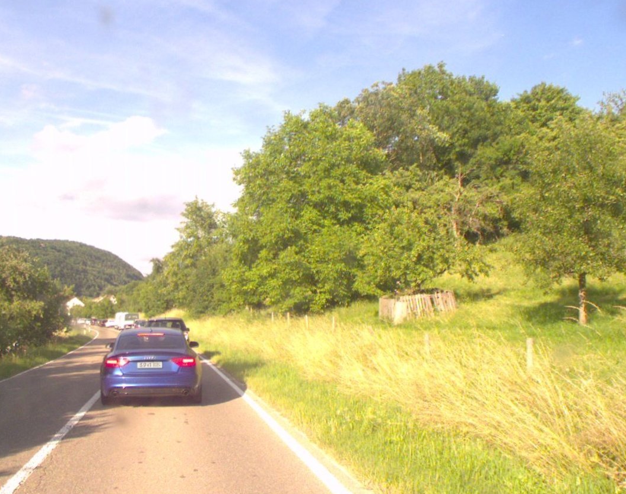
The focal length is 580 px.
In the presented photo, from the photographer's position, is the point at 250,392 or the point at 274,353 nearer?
the point at 250,392

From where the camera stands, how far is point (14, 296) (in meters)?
27.3

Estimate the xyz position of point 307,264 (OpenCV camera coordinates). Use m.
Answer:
(-0.52, 0.93, 31.09)

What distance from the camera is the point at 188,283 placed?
6105cm

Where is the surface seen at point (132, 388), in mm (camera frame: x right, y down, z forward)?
(-2935, 2261, 8860)

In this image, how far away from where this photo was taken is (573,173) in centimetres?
1709

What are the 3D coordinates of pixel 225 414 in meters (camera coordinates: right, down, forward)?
(-1.41, 2.61, 8.91)

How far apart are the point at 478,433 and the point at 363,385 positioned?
3455mm

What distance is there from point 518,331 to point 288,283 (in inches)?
597

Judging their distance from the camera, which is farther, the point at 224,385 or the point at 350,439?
the point at 224,385

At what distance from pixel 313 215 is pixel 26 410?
24.6 metres

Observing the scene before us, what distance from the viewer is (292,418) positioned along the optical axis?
830 cm

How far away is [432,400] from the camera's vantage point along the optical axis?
8.75 meters

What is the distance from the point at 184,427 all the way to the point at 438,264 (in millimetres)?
17151

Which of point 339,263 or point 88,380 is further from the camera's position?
point 339,263

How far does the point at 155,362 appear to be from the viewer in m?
9.16

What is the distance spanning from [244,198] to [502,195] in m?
21.7

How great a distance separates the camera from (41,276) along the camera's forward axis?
29.8m

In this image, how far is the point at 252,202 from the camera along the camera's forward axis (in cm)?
3401

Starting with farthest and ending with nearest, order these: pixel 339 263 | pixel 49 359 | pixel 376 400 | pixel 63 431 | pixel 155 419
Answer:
pixel 339 263 → pixel 49 359 → pixel 376 400 → pixel 155 419 → pixel 63 431

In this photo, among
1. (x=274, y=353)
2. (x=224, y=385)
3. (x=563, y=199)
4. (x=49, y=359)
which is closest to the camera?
(x=224, y=385)

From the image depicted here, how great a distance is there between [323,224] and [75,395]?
77.7ft

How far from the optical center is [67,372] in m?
15.7
